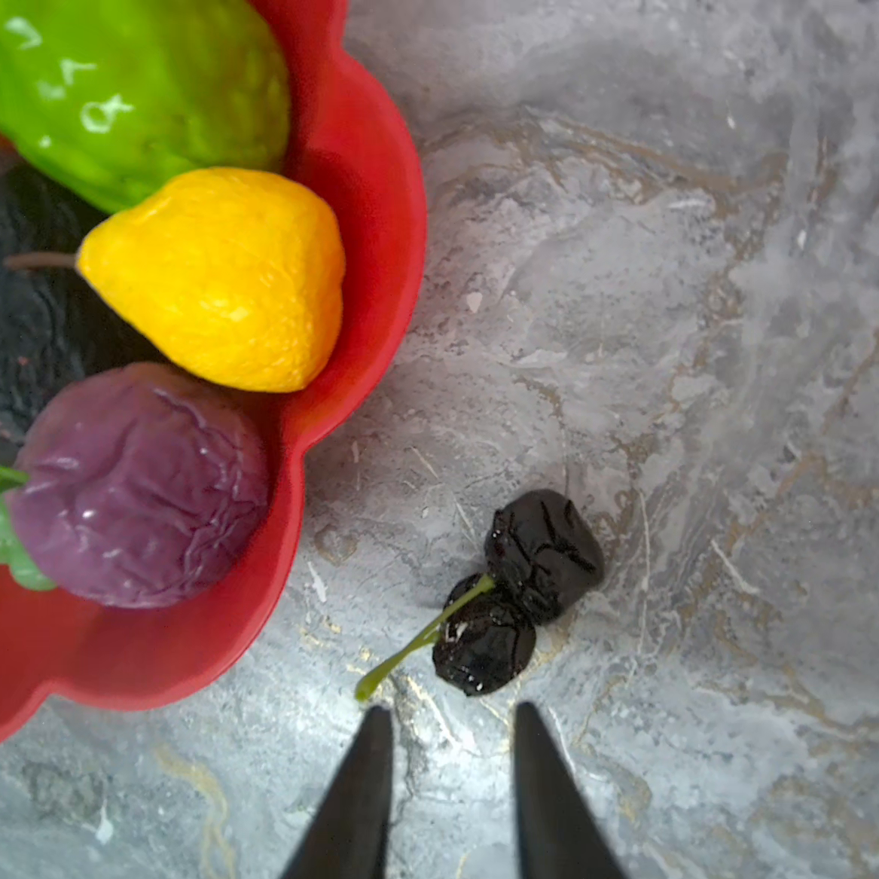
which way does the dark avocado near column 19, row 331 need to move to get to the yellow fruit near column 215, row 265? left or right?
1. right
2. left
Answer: 1.
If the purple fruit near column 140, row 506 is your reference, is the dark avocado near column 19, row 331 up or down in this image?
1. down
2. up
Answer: 2.
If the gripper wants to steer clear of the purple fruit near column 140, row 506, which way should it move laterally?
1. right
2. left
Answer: 1.
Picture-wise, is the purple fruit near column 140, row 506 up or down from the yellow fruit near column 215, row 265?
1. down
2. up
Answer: 1.
